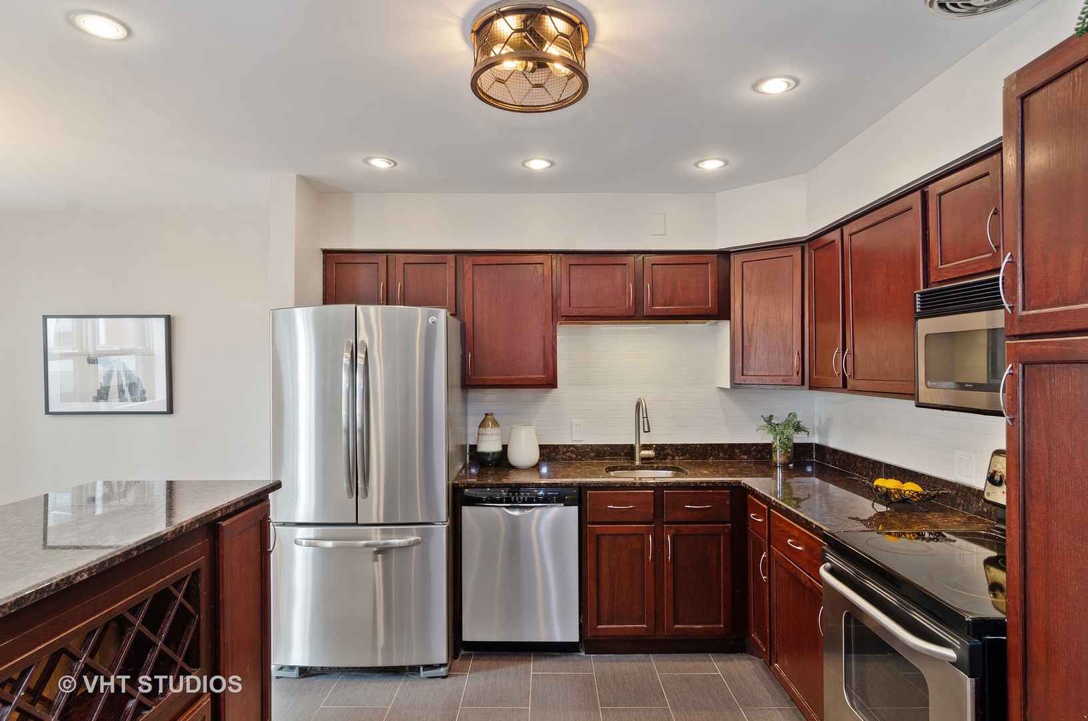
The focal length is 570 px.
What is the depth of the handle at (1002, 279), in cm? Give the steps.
Edge pixels: (1007, 252), (1007, 312)
Actual span ≈ 13.0 cm
Span in pixels = 312 − 252 = 60 px
Depth = focal length × actual span ÷ span in pixels = 570 × 13.0 ÷ 60 = 123.5 cm
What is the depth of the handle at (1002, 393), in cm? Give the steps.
Edge pixels: (1008, 364), (1007, 424)
Actual span ≈ 13.0 cm
Span in pixels = √((1008 − 1007)² + (424 − 364)²) = 60 px
Depth = focal length × actual span ÷ span in pixels = 570 × 13.0 ÷ 60 = 123.5 cm
